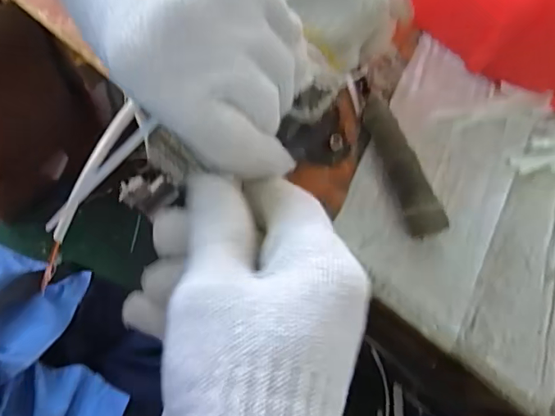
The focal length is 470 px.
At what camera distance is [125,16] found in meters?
0.174

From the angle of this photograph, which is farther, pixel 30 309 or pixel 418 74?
pixel 418 74

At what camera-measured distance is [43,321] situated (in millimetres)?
414

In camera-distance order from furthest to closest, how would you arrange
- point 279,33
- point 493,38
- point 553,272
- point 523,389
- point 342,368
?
point 493,38 → point 553,272 → point 523,389 → point 279,33 → point 342,368

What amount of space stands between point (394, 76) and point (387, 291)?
0.207 metres

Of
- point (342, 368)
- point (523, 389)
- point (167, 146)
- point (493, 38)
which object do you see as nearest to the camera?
point (342, 368)

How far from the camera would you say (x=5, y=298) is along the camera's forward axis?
1.306 feet

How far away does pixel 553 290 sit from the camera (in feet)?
1.376

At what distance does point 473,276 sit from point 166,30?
0.330 m

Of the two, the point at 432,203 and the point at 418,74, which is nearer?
the point at 432,203

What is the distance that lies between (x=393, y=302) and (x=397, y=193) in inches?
3.50

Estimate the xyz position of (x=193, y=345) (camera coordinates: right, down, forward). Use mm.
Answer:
(-30, 48, 158)

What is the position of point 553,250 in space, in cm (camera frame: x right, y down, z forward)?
(22.0, 3.6, 43.3)

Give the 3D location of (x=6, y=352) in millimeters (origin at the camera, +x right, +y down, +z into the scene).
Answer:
(-236, 126, 370)

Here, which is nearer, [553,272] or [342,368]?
[342,368]

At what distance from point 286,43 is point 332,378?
147mm

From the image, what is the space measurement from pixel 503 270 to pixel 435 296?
0.060 m

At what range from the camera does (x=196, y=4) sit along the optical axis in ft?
0.585

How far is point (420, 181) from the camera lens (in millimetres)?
408

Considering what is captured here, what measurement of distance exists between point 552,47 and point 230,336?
1.314 ft

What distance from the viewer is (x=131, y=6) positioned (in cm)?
17.4

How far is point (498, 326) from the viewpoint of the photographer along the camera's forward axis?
39.9 centimetres

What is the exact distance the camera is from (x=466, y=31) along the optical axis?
1.599 ft
